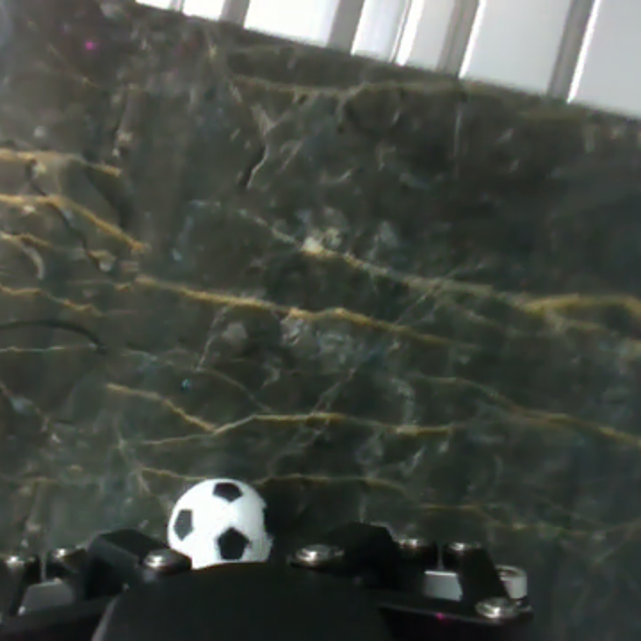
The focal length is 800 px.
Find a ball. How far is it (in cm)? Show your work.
Pixel: (216, 531)
Opposite edges: (168, 527), (266, 517)
Apparent size = sqrt((266 - 168)^2 + (527 - 517)^2) = 99 px
Real size ≈ 3.3 cm
Depth = focal length * real size / apparent size = 800 * 3.3 / 99 = 26.7 cm
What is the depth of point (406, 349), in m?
0.294
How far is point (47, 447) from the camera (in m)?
0.296
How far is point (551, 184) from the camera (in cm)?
29.3
